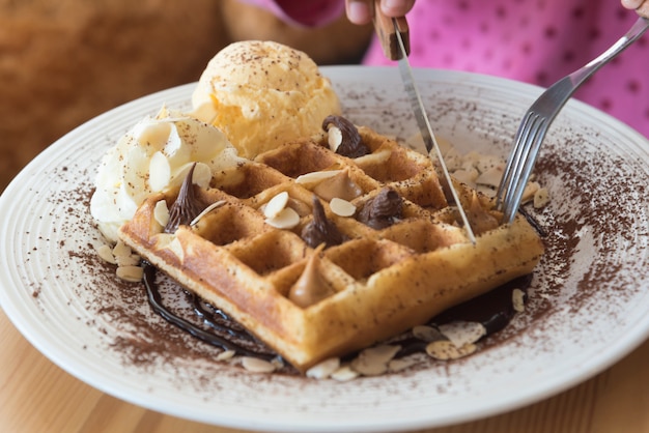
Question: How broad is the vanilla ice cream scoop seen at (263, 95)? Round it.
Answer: Probably around 2 in.

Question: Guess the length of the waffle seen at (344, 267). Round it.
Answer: Estimated 6 in.

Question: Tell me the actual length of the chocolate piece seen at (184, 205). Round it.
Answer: I'd say 1 in.

